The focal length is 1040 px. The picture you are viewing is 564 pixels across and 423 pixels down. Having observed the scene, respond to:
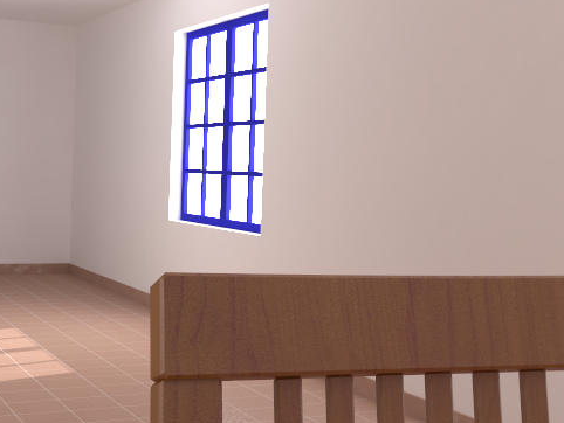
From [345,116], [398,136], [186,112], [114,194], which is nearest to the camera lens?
[398,136]

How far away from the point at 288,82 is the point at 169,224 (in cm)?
224

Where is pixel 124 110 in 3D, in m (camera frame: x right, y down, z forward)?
(-1.35, -0.88, 9.05)

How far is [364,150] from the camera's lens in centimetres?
525

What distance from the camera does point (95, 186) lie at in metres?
9.86

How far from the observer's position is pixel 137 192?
8675 mm

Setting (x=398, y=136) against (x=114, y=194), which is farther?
(x=114, y=194)

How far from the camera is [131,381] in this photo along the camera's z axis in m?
5.43

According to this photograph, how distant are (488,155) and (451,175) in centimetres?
28

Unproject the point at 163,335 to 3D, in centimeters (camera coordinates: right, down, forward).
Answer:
(-6, 6, 55)

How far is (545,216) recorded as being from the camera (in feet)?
13.0

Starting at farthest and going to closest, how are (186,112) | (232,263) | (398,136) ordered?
(186,112), (232,263), (398,136)

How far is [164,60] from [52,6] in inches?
69.4

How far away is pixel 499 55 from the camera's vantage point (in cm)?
424

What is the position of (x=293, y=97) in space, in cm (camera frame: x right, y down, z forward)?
(7, -66, 602)

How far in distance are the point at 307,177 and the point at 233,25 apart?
5.70ft

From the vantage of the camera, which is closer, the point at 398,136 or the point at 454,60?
the point at 454,60

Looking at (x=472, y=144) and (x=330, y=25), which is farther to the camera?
(x=330, y=25)

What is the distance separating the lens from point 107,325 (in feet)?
23.9

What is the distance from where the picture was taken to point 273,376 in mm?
571

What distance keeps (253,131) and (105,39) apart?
333cm

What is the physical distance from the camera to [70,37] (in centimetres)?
1058

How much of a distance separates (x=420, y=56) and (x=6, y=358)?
2.95 meters
